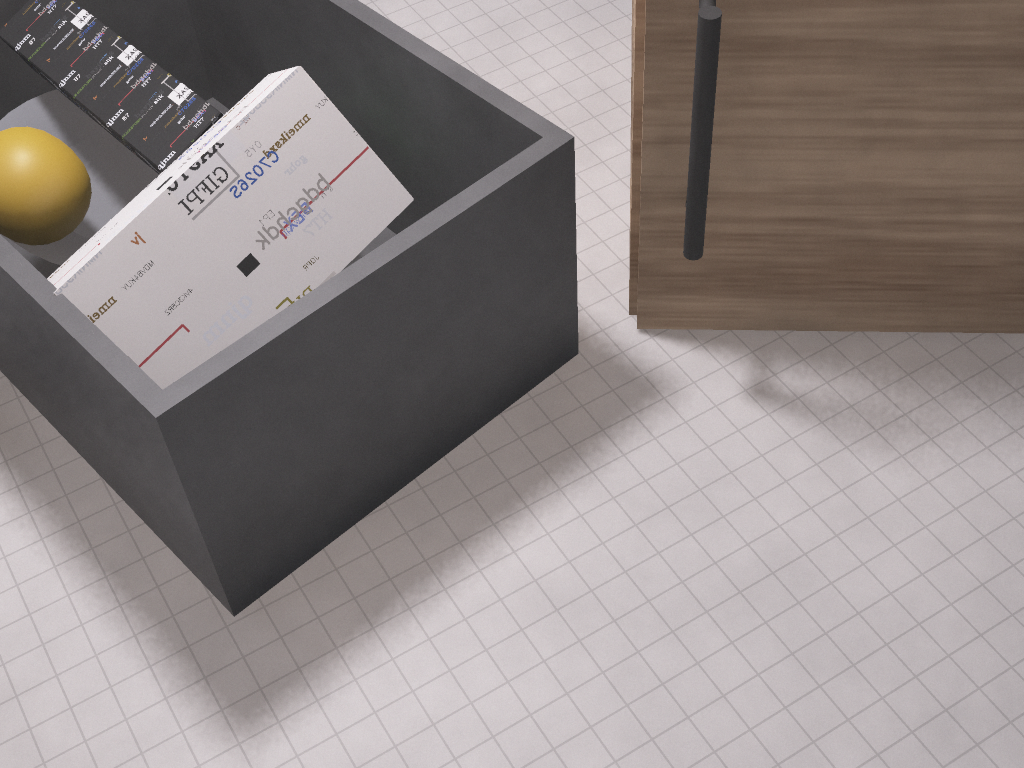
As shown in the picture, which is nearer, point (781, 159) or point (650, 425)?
point (781, 159)

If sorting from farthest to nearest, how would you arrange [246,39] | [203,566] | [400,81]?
[246,39], [400,81], [203,566]

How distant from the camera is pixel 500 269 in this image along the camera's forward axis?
2.414 feet

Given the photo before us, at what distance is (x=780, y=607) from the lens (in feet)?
2.382

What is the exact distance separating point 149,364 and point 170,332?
19 millimetres

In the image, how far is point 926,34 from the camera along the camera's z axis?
2.222ft

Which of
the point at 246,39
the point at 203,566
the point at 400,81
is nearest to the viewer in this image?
the point at 203,566

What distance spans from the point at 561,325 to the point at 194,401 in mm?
261

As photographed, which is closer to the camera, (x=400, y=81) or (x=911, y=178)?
(x=911, y=178)

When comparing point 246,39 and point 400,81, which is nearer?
point 400,81

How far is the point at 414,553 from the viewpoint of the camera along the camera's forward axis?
0.759 m

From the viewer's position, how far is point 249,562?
0.721 metres

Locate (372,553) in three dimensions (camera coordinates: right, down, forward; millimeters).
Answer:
(-77, 93, 760)

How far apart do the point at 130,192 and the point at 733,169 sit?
36.0cm

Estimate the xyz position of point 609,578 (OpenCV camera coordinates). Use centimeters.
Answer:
(5.2, 10.4, 74.3)

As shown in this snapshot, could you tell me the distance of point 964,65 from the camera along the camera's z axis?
690mm

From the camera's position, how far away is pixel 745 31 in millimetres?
682

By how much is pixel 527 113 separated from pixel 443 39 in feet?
1.161

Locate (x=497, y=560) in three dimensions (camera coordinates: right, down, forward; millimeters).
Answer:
(-8, 96, 753)

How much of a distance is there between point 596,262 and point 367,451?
23.3cm

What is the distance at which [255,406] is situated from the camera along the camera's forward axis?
654mm

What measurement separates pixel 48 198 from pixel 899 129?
0.452 metres

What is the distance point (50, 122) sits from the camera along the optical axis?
0.849 meters
